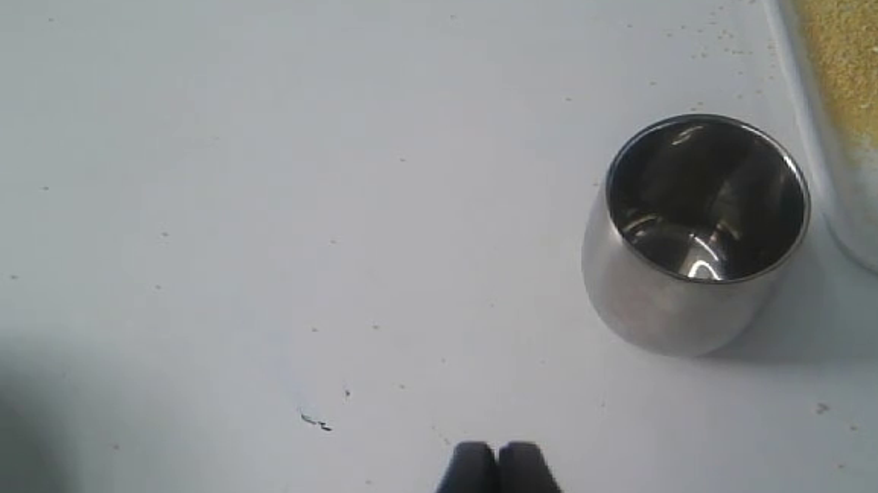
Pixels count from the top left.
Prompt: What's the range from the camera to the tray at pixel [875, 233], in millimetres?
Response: 329 mm

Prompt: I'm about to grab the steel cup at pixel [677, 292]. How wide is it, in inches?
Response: 2.5 in

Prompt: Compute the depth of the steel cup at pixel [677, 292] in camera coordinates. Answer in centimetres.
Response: 24.9 cm

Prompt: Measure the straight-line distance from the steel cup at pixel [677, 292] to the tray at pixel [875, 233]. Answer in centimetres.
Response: 13.5 cm

